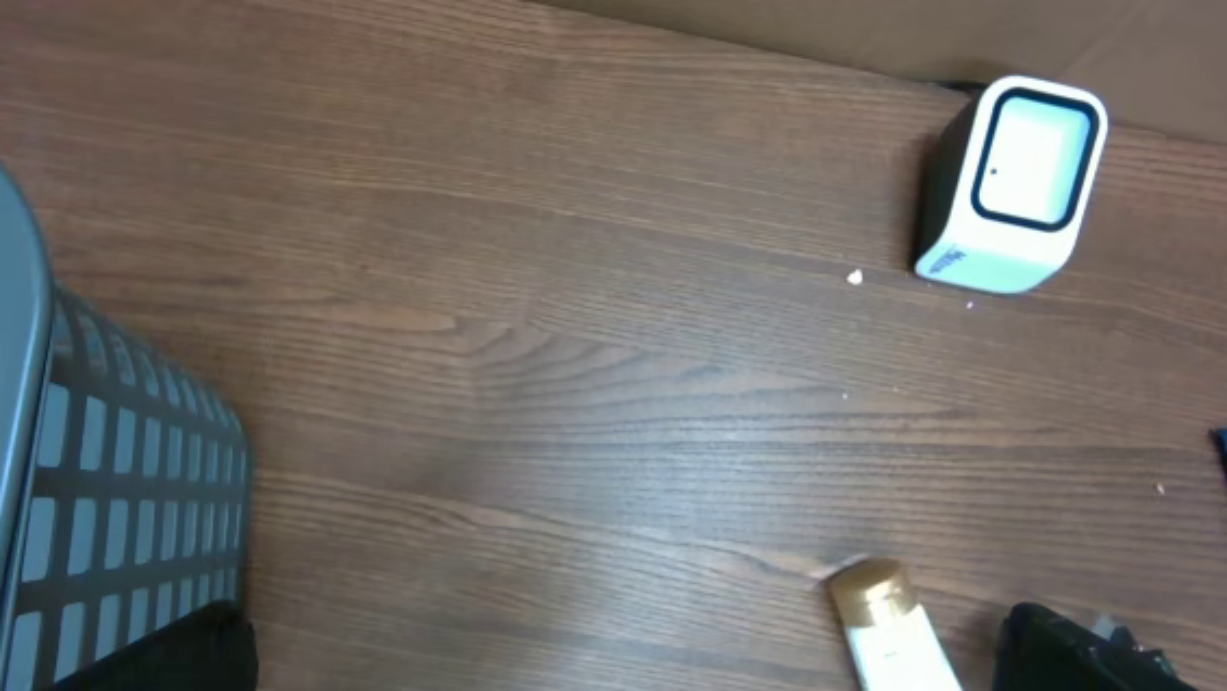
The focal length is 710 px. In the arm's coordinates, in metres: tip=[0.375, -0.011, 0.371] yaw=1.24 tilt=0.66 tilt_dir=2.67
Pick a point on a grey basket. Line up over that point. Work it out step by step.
Grey basket: at (81, 446)
Spot straight below the gripper: (545, 553)
Gap right in the image: about -0.166 m
Gap up in the image: about 0.040 m
Image right, in the arm's axes = (cos(yaw), sin(yaw)) = (cos(1.24), sin(1.24)) = (0.325, 0.946)
Image up, in the arm's axes = (-sin(yaw), cos(yaw)) = (-0.946, 0.325)
Move = gap right * image right + gap up * image up = -0.166 * (0.325, 0.946) + 0.040 * (-0.946, 0.325) = (-0.092, -0.144) m
New position = tip + move = (0.375, -0.011) + (-0.092, -0.144) = (0.283, -0.155) m
Distance to move = sqrt((-0.092)^2 + (-0.144)^2) = 0.171 m
Lined up already (within 0.02 m)? 0.171 >= 0.02, so no
